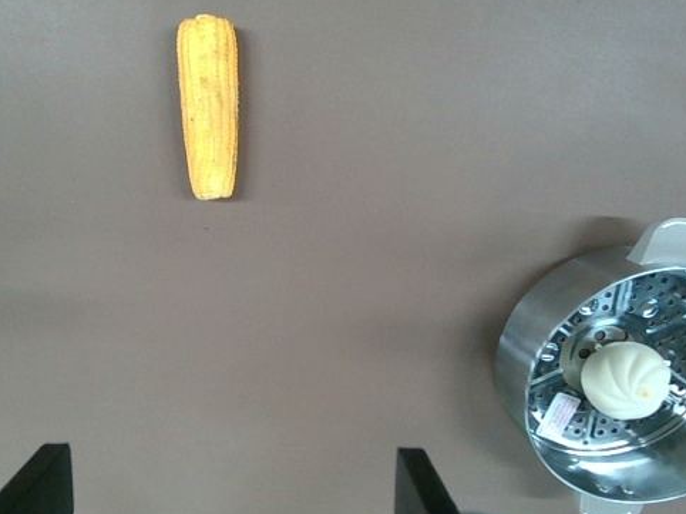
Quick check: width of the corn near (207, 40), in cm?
4.7 cm
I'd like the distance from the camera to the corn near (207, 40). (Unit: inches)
17.7 in
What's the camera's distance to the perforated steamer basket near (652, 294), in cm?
54.0 cm
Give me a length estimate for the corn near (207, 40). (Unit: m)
0.152 m
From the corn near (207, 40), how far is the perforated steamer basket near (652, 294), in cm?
48.8 cm
